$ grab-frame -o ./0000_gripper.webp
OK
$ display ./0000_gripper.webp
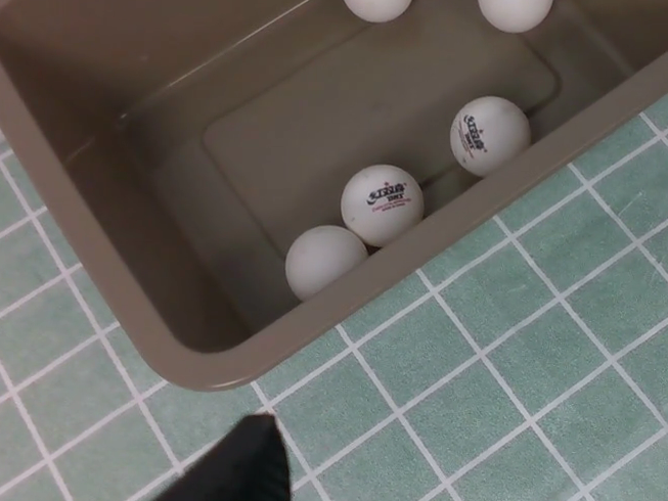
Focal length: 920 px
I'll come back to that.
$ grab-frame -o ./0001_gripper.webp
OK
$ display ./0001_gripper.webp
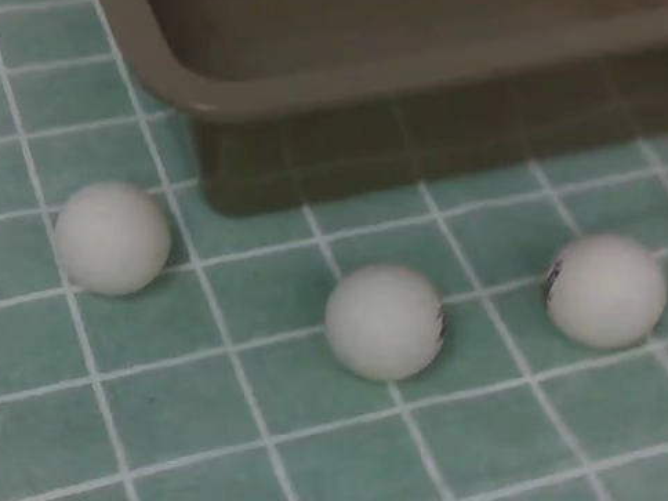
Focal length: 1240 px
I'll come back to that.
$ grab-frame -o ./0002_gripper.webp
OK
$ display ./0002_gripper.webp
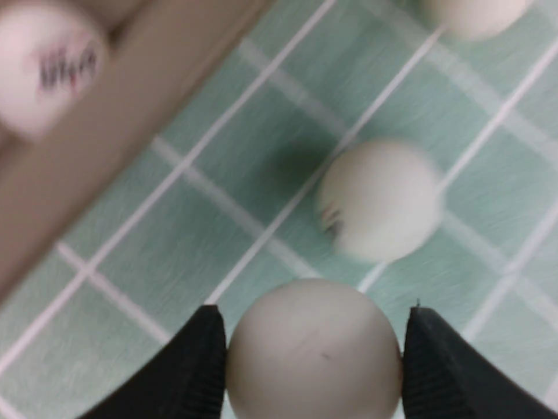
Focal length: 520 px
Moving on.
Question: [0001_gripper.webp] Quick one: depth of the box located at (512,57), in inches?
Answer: Around 16.2 inches.

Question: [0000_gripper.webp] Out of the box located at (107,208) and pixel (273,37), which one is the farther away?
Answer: Pixel (273,37).

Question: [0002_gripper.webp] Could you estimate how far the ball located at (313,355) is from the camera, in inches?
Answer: Around 4.0 inches.

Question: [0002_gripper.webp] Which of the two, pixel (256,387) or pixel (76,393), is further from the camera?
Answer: Pixel (76,393).

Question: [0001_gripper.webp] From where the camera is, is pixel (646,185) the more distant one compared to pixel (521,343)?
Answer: Yep.

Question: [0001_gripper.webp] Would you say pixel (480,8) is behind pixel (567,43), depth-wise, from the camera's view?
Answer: Yep.

